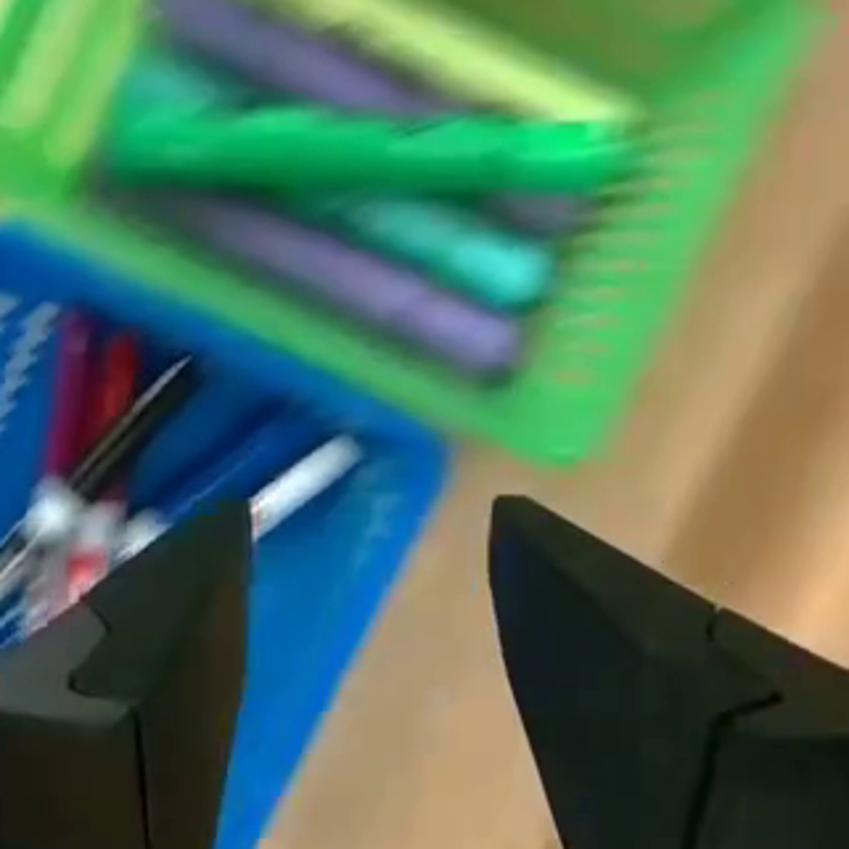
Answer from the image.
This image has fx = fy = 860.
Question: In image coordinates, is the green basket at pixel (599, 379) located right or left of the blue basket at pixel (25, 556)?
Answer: right

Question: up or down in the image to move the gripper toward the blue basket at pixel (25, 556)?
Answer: down

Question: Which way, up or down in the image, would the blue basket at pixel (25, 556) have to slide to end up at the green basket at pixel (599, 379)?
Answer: up

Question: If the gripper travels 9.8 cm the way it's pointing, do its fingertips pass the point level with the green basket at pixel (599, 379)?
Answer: Yes.

